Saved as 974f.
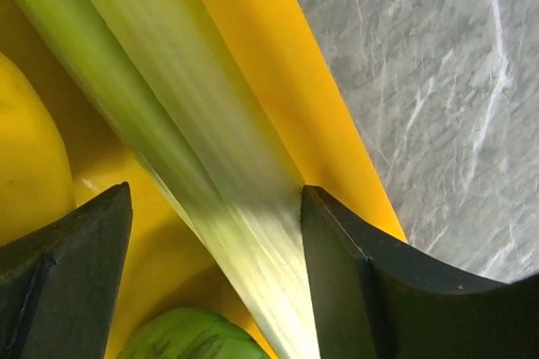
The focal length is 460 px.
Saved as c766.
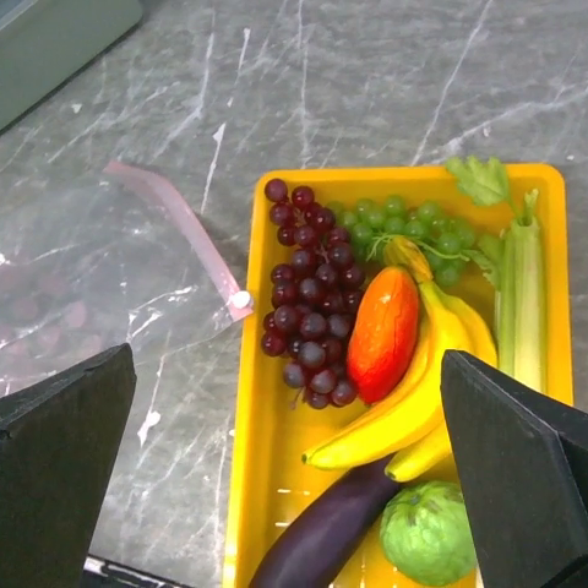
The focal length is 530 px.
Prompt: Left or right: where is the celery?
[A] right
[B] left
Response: A

